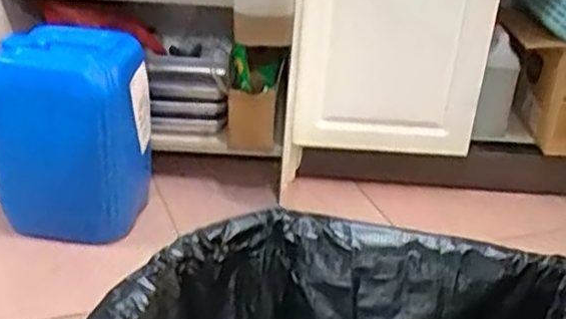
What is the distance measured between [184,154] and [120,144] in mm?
292

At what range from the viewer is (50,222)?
59.59 inches

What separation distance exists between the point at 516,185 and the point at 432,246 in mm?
1406

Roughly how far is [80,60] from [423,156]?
0.821 metres

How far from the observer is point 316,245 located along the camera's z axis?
51.6cm

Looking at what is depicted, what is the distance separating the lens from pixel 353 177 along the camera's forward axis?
1795mm

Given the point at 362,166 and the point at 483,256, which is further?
the point at 362,166

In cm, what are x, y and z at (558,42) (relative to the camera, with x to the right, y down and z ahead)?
(64.3, -27.3, 167.4)

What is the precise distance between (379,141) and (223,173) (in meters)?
0.380

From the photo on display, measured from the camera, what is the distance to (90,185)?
4.807 ft

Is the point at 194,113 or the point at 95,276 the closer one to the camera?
the point at 95,276

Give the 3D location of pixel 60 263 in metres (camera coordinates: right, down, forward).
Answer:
(-0.467, 0.217, 1.507)

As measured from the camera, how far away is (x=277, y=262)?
1.692ft

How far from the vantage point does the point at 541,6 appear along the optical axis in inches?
65.18

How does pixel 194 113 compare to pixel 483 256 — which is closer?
pixel 483 256

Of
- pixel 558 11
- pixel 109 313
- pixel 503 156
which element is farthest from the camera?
pixel 503 156

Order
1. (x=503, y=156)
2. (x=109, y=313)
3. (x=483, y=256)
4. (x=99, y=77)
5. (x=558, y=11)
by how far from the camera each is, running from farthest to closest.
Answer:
(x=503, y=156) → (x=558, y=11) → (x=99, y=77) → (x=483, y=256) → (x=109, y=313)

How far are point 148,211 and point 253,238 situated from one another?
124.4cm

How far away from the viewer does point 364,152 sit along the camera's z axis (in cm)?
171.8

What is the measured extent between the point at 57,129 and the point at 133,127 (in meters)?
0.152

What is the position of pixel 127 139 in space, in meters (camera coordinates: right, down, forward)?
(-0.318, -0.040, 1.469)

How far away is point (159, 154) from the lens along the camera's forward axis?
1.741 metres

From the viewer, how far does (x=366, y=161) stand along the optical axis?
1750 millimetres
